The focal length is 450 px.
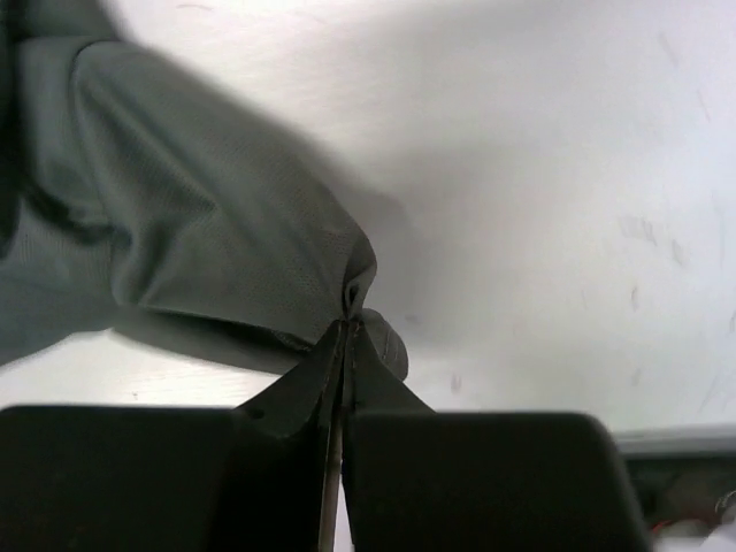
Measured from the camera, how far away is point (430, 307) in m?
0.211

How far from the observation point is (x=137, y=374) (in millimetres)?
249

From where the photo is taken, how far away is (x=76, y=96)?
14.9 centimetres

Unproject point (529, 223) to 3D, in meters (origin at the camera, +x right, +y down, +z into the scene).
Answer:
(0.066, -0.024, 0.182)

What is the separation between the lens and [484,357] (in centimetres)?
22.9

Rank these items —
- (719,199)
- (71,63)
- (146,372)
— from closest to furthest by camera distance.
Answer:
(71,63) < (719,199) < (146,372)

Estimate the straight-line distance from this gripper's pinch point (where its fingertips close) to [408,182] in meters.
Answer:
0.065

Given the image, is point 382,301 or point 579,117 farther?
point 382,301

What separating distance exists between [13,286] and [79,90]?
0.103 metres

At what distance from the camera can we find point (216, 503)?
0.032 m

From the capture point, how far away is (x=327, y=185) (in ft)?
0.579

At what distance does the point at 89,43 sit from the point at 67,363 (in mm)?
175

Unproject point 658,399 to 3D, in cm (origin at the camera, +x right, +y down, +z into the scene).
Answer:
(16.0, 6.4, 24.3)

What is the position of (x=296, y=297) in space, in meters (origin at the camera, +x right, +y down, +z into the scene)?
(-0.028, 0.005, 0.179)

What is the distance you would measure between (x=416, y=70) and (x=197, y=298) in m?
0.126

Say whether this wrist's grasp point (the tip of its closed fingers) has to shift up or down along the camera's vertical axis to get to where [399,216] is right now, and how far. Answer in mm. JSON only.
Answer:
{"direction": "up", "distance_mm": 44}

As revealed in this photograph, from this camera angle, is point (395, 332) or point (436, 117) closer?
point (436, 117)

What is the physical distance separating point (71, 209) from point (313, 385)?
152mm

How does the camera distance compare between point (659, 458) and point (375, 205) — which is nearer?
point (375, 205)

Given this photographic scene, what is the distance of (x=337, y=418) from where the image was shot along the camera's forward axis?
0.078m

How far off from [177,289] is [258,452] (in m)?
0.166

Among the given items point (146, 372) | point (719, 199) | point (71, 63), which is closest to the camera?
point (71, 63)

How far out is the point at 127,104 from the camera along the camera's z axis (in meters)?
0.154

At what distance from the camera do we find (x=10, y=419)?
33 mm

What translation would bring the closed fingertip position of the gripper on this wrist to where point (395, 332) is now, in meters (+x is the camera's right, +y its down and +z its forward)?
(0.020, 0.007, 0.069)

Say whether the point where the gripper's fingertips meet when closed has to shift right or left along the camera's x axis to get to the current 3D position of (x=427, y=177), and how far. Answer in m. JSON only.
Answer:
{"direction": "right", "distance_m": 0.029}

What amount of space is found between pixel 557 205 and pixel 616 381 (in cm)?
11.7
